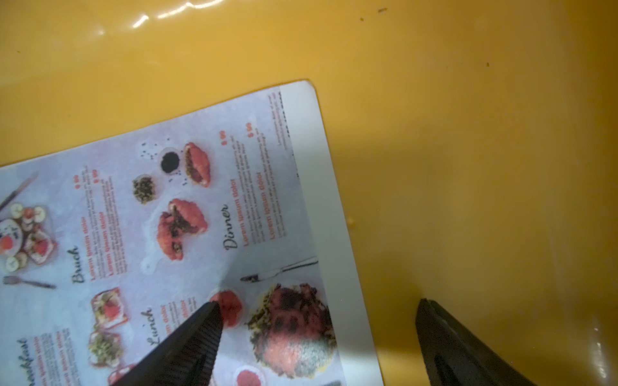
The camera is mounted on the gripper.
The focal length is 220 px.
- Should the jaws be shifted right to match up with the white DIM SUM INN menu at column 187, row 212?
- no
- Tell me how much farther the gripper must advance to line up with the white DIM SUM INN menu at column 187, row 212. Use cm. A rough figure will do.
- 2 centimeters
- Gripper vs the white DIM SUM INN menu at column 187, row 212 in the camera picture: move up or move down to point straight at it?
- up
